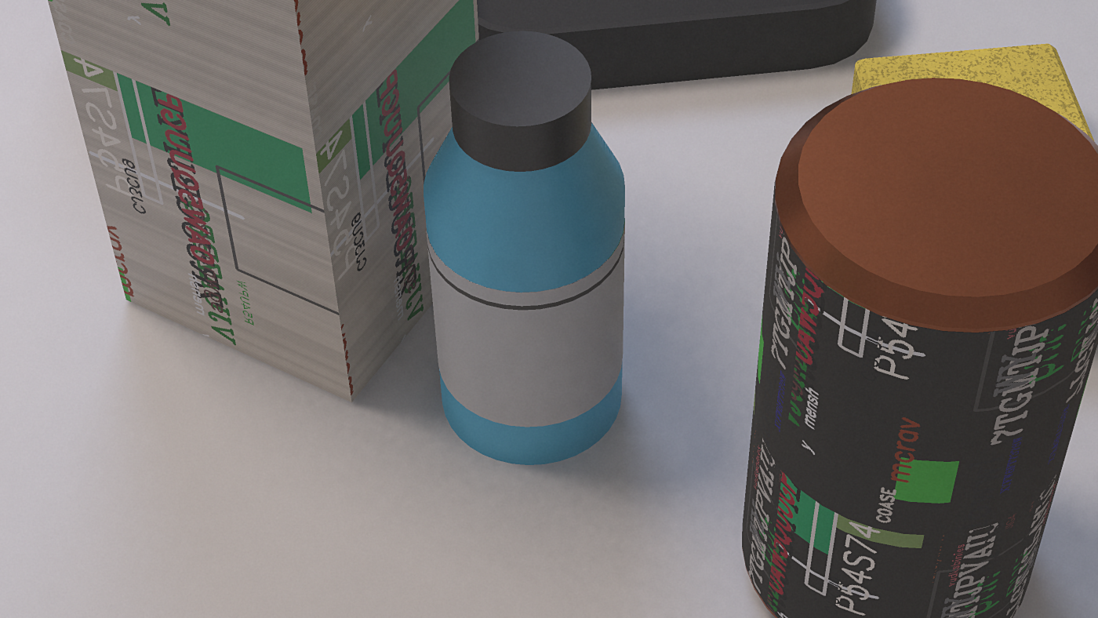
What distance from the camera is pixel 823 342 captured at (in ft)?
1.225

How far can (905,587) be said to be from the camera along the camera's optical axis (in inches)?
16.34

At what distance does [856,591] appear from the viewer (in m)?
0.420

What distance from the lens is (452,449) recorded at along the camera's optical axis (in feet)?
1.597

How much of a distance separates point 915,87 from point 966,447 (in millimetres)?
71

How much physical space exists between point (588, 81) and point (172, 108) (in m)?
0.098

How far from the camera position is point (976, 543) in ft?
1.331

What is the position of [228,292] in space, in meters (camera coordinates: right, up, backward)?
(-0.079, 0.004, -0.491)

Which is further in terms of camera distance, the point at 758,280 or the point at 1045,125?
the point at 758,280

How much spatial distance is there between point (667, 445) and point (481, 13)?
167 mm

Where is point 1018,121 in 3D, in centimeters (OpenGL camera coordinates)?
(9.0, 3.6, -38.3)

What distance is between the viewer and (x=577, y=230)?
16.92 inches

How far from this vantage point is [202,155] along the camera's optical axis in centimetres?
45.6

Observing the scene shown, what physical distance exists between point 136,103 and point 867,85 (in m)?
0.195

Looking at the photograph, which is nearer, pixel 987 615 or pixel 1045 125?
pixel 1045 125

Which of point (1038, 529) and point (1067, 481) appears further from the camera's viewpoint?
point (1067, 481)

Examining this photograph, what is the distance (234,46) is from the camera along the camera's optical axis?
422mm
